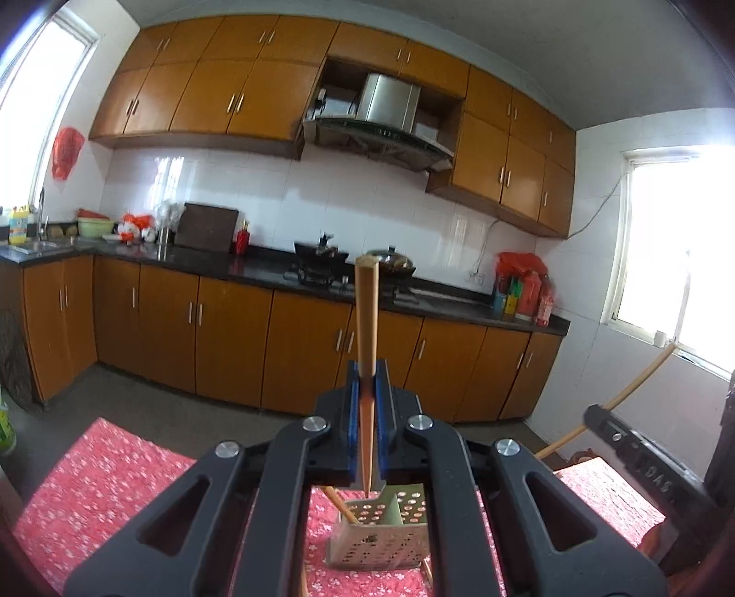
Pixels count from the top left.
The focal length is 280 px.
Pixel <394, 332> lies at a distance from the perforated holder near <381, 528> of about 1.20 meters.
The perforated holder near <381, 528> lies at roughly 0.20 meters from the camera.
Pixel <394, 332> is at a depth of 1.39 meters.
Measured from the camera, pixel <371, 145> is 1.45 meters away.
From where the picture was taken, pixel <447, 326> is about 1.44 meters away.
